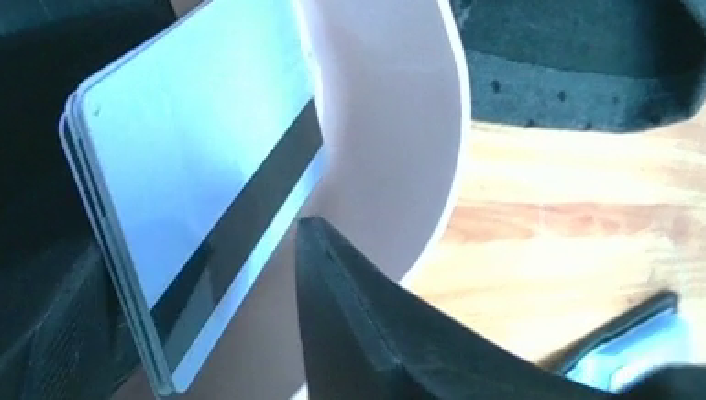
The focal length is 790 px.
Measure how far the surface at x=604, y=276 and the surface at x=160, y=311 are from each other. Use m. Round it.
0.25

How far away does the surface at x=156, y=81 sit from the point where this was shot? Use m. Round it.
0.13

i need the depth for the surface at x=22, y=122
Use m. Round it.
0.14

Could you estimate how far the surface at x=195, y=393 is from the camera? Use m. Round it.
0.16

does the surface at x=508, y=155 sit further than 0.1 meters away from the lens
yes

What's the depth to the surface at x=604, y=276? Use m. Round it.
0.34

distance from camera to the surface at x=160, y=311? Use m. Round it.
0.13

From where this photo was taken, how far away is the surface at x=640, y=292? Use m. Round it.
0.37

